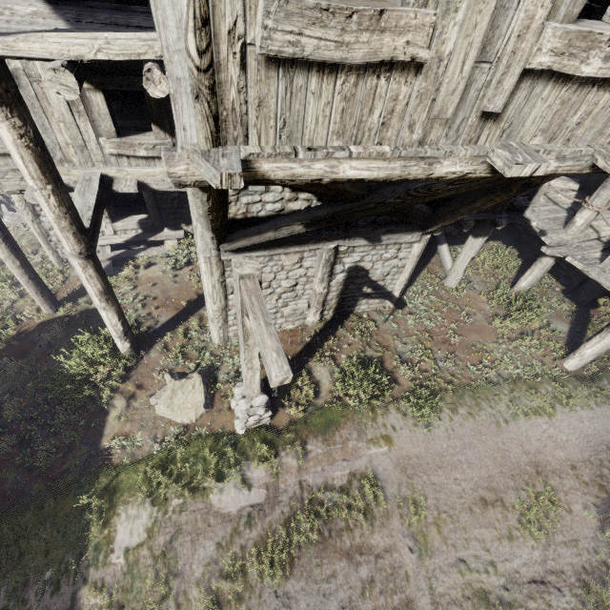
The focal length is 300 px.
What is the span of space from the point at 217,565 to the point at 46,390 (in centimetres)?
597

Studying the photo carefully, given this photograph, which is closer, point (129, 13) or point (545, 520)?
point (129, 13)

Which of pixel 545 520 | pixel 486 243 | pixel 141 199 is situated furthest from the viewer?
pixel 141 199

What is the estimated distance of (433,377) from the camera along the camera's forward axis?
7.79 meters

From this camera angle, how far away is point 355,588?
204 inches

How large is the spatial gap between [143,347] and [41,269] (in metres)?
5.99

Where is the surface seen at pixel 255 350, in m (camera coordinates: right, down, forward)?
(-0.76, 0.70, 4.73)

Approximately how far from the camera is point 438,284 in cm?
993

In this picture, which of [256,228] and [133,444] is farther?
[133,444]

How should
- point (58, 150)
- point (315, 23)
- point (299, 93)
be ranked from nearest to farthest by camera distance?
1. point (315, 23)
2. point (299, 93)
3. point (58, 150)

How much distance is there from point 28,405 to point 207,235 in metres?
6.72

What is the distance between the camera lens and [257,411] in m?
6.41

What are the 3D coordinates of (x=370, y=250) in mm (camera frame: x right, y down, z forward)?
(1531, -1285, 7152)

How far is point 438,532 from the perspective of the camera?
18.8ft

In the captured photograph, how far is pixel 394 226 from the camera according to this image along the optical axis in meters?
6.74

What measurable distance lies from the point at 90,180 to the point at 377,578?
946 cm

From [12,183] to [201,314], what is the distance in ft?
16.1

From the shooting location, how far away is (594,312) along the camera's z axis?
969 cm

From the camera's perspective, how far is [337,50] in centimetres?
222

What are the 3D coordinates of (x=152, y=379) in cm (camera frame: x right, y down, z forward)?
(-383, 187, 764)

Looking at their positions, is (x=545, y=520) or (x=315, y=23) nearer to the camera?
(x=315, y=23)

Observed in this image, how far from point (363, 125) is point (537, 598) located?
25.8ft

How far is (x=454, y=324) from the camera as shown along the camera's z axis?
29.2 feet
